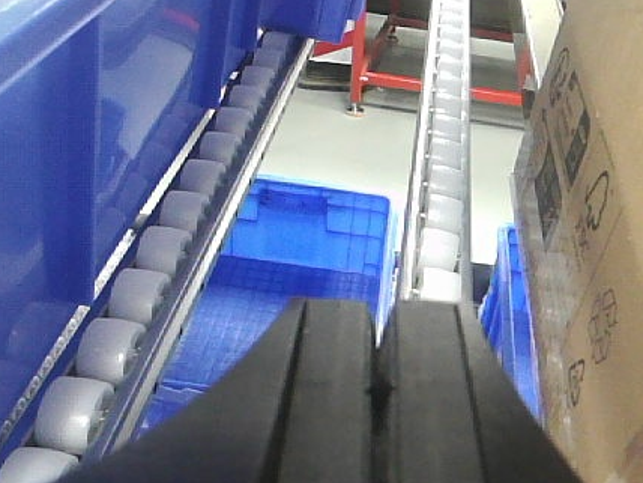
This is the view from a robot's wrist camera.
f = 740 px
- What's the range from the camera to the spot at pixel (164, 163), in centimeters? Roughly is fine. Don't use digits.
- forty-three centimetres
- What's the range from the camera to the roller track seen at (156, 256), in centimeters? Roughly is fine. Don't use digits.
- forty centimetres
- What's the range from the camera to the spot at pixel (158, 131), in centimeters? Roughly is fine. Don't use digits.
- thirty-nine centimetres
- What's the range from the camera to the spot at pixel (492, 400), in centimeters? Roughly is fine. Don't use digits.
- nine centimetres
